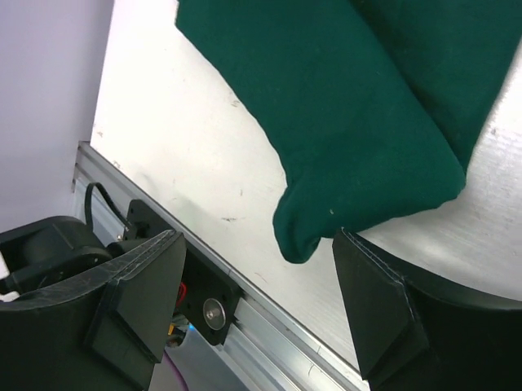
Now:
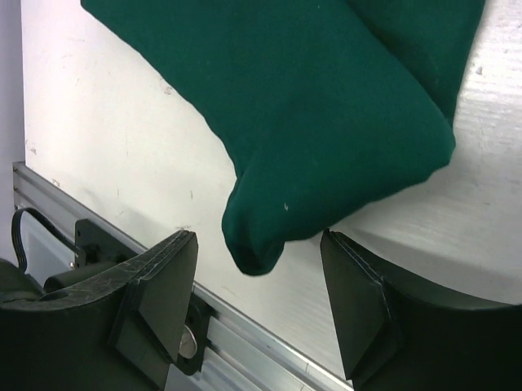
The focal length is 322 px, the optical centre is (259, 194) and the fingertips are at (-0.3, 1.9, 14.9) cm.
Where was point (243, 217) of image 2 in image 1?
[294, 215]
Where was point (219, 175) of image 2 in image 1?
[270, 180]
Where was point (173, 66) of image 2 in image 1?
[246, 86]
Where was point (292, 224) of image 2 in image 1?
[334, 225]
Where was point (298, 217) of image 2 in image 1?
[339, 221]
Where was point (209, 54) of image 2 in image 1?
[279, 83]
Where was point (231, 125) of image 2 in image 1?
[288, 141]
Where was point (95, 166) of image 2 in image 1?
[157, 155]
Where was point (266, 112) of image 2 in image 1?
[321, 136]
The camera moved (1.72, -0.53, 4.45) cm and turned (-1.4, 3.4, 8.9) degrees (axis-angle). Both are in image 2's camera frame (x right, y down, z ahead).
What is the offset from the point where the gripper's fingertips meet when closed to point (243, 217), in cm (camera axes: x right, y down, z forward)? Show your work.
In image 1: (294, 215)
Lens distortion: small
With the camera's turn undone = (294, 215) rotated by (1.4, -3.4, -8.9) degrees = (277, 203)
Shift in x = 277 - 243 = 34 px
Pixels from centre = 277 - 259 = 18 px
Depth = (focal length * move right - pixels from centre * move ahead) / shift = (322 * 1.72 - 18 * 4.45) / 34 = (553.84 - 80.1) / 34 = 473.74 / 34 = 13.9 cm
Right of the camera = (x - centre x) * depth / focal length = (243 - 259) * 13.9 / 322 = -0.7 cm
Down from the camera = (y - centre y) * depth / focal length = (217 - 194) * 13.9 / 322 = 1.0 cm
Offset = (right, down, depth) - fingertips = (-0.7, 1.0, 13.9) - (-0.3, 1.9, 14.9) = (-0.4, -0.9, -1.0) cm
If I closed now, would that point be between the fingertips? maybe
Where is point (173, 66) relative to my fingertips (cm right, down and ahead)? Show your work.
In image 1: (246, 86)
Lens distortion: small
With the camera's turn undone = (246, 86) rotated by (1.4, -3.4, -8.9) degrees = (209, 81)
Shift in x = 209 - 173 = 36 px
Pixels from centre = 209 - 259 = -50 px
Depth = (focal length * move right - pixels from centre * move ahead) / shift = (322 * 1.72 - (-50) * 4.45) / 36 = (553.84 - (-222.5)) / 36 = 776.34 / 36 = 21.6 cm
Right of the camera = (x - centre x) * depth / focal length = (173 - 259) * 21.6 / 322 = -5.8 cm
Down from the camera = (y - centre y) * depth / focal length = (66 - 194) * 21.6 / 322 = -8.6 cm
Offset = (right, down, depth) - fingertips = (-5.8, -8.6, 21.6) - (-0.3, 1.9, 14.9) = (-5.5, -10.5, 6.7) cm
If I closed now, would that point be between the fingertips? no
